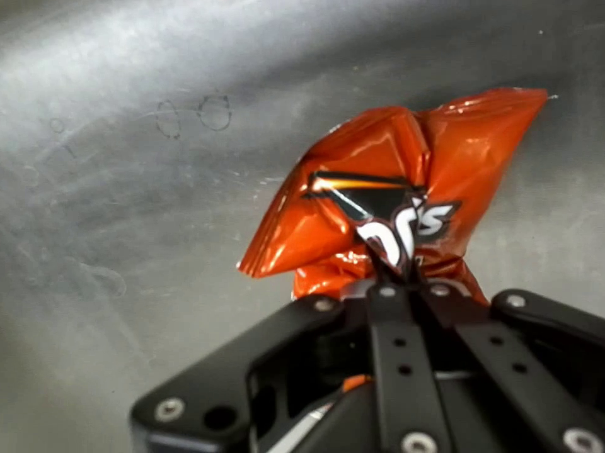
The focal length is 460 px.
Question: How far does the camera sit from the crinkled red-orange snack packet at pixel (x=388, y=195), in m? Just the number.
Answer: 0.140

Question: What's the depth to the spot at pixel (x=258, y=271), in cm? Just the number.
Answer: 14.9

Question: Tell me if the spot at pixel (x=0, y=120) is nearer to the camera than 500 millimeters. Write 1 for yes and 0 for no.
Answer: 1

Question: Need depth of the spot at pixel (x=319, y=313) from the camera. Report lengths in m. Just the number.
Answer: 0.117

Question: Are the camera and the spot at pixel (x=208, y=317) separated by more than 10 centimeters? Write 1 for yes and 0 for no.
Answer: 1

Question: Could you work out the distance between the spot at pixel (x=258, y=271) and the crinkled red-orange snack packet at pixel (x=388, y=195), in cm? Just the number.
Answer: 4.8

